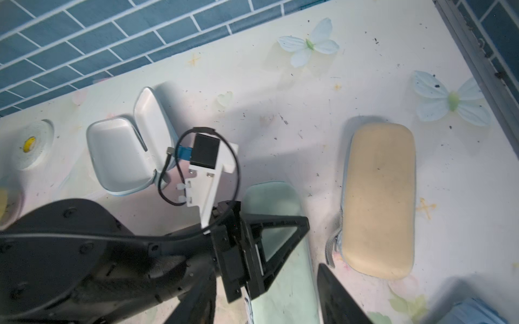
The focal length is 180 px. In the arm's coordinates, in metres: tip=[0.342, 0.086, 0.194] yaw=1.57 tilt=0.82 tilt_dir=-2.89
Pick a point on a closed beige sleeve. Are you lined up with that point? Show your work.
Closed beige sleeve: pixel (379, 196)
Spot straight below the gripper: (285, 255)
Error right in the picture ≈ 0.105 m
Error up in the picture ≈ 0.058 m
Picture right, in the arm's axes = (cos(yaw), sin(yaw)) = (cos(1.57), sin(1.57)) = (0.001, 1.000)
Picture up, in the arm's axes = (-sin(yaw), cos(yaw)) = (-1.000, 0.001)
Move = error right × picture right + error up × picture up = 0.105 × (0.001, 1.000) + 0.058 × (-1.000, 0.001) = (-0.058, 0.105) m
Target = tip + move = (0.342, 0.086) + (-0.058, 0.105) = (0.284, 0.191) m
Length of the move = √((-0.058)² + 0.105²) = 0.120 m
Lined up (within 0.02 m)? 0.120 ≥ 0.02, so no
